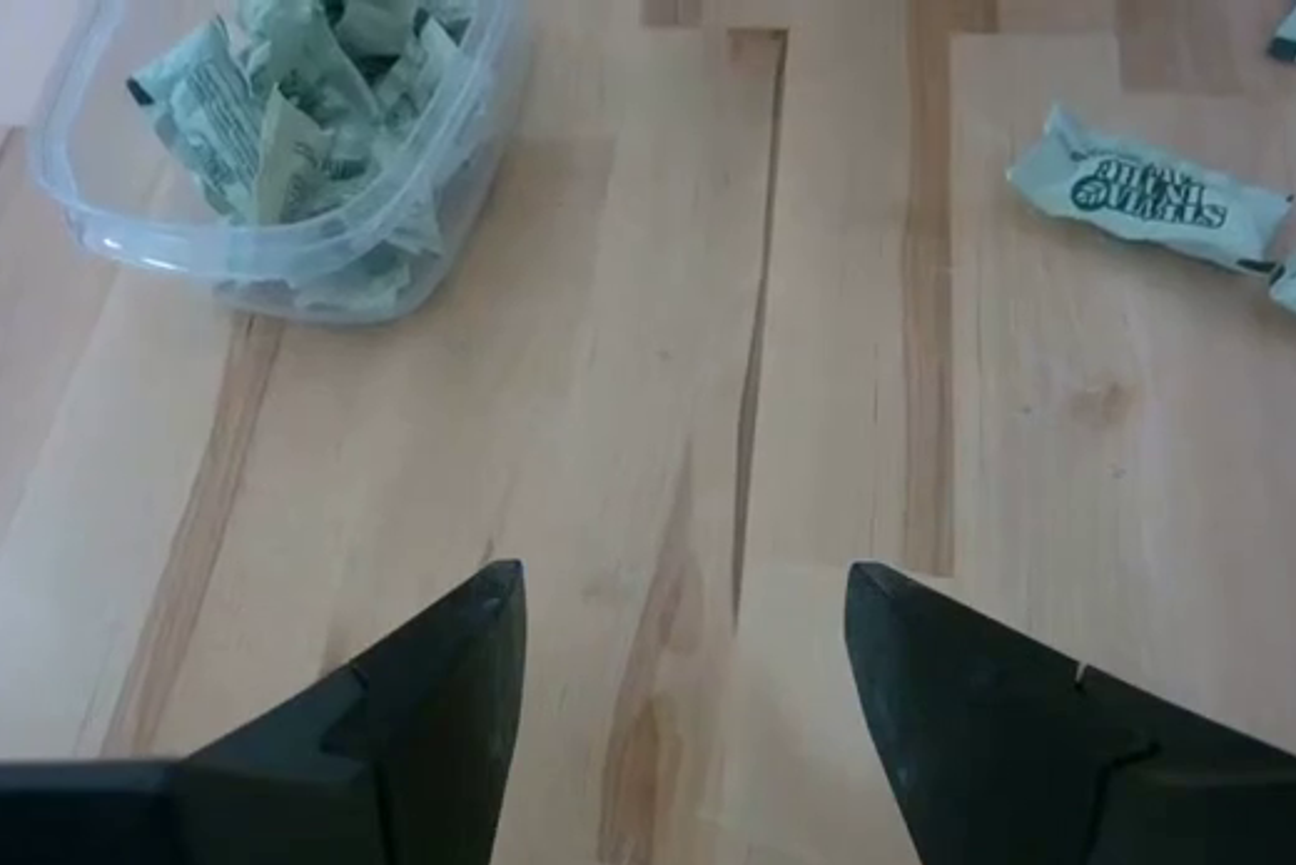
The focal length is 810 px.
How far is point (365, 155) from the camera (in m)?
0.194
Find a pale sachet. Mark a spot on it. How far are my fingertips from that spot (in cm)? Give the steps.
Where the fingertips would meet: pixel (689, 597), depth ≈ 11.0 cm
Pale sachet: pixel (1097, 178), depth ≈ 19.2 cm
Ahead = object depth - fingertip depth = 19.2 - 11.0 = 8.2 cm
Right of the fingertips ≈ 10.6 cm
Down from the fingertips ≈ -8.6 cm
Distance = √(ahead² + right² + down²) = √(8.2² + 10.6² + (-8.6)²) = 15.9 cm
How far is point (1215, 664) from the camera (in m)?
0.155
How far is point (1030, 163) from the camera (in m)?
0.195
